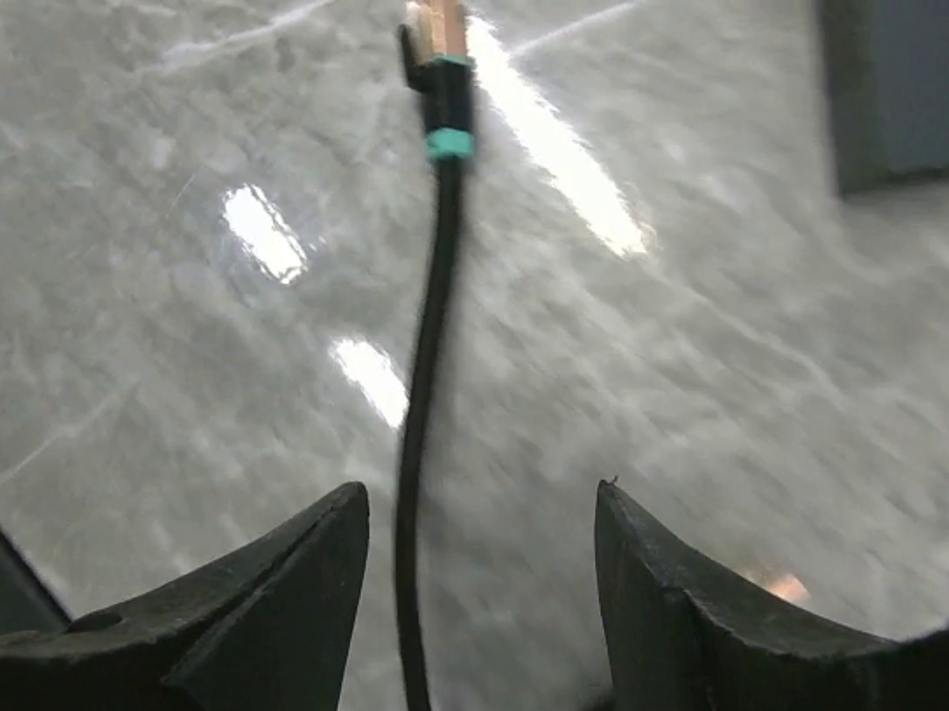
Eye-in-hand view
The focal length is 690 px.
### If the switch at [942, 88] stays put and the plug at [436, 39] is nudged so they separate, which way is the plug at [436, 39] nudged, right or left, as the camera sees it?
left

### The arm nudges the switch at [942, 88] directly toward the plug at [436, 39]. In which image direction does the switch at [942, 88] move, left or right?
left

